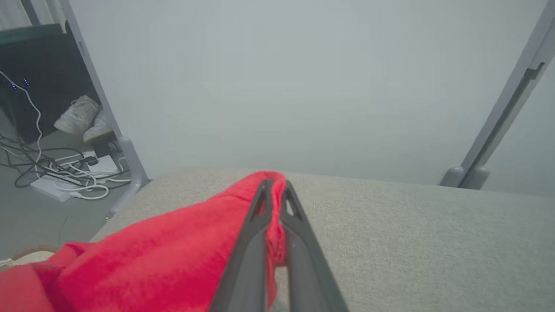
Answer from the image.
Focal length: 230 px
How much more distant than point (357, 195) is point (53, 205)? Report lengths in centimeters. Just the number.
49.1

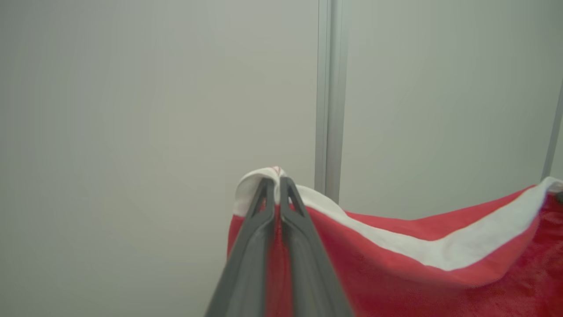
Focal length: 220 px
How much more distant than point (124, 306) is point (446, 122)? Report lengths in centimeters. Just the number.
14.8

